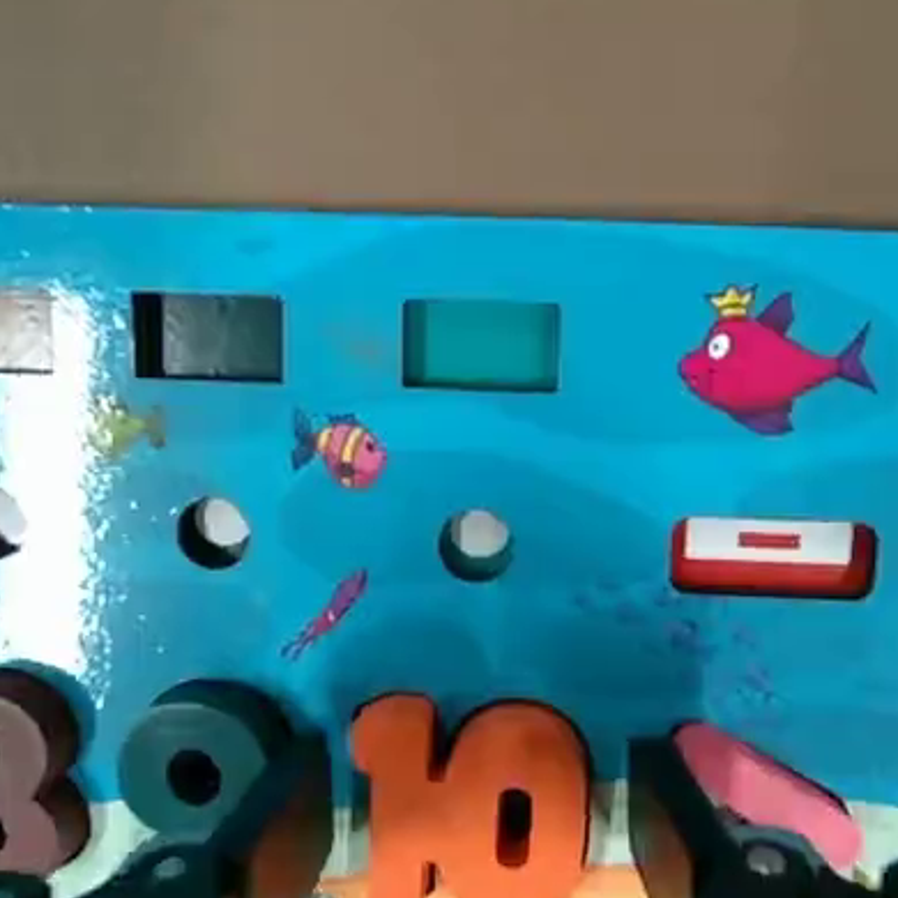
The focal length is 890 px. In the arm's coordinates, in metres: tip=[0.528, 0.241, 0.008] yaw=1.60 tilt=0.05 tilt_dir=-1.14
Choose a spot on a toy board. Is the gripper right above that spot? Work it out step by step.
Toy board: at (613, 482)
Spot straight below the gripper: (488, 762)
Gap right in the picture ≈ 0.021 m
Gap up in the picture ≈ 0.050 m
Picture right, in the arm's axes = (cos(yaw), sin(yaw)) = (cos(1.60), sin(1.60)) = (-0.029, 1.000)
Picture up, in the arm's axes = (-sin(yaw), cos(yaw)) = (-1.000, -0.029)
Move = gap right * picture right + gap up * picture up = 0.021 * (-0.029, 1.000) + 0.050 * (-1.000, -0.029) = (-0.051, 0.020) m
Target = tip + move = (0.528, 0.241) + (-0.051, 0.020) = (0.477, 0.261) m
Length of the move = sqrt((-0.051)^2 + 0.020^2) = 0.055 m
Lined up (within 0.02 m)? 0.055 >= 0.02, so no
